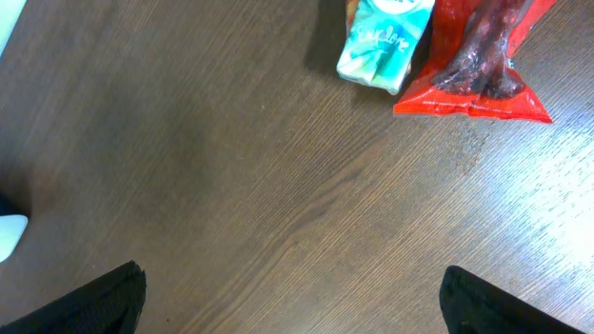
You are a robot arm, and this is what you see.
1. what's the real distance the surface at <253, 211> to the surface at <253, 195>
Straight line: 1.7 centimetres.
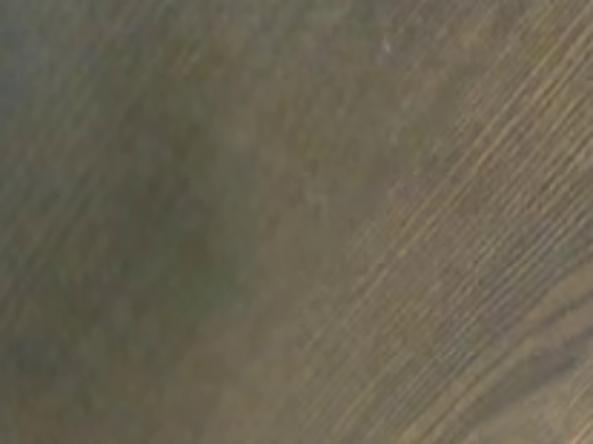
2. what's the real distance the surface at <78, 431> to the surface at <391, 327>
Straight line: 13.5 centimetres.
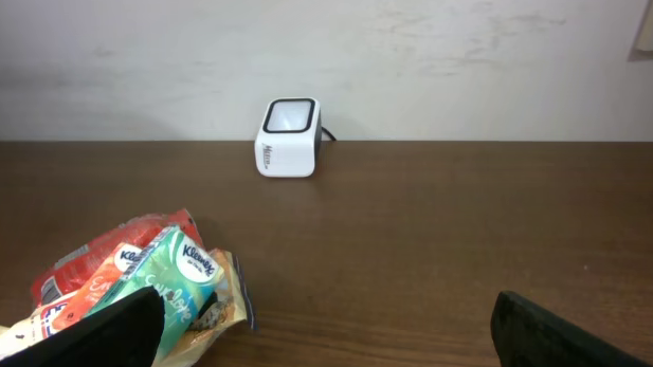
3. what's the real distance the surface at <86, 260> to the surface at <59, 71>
Straight line: 54.9 centimetres.
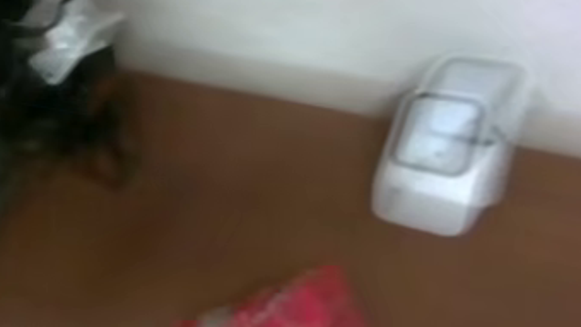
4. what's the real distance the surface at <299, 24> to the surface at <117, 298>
Straight line: 38.2 centimetres.
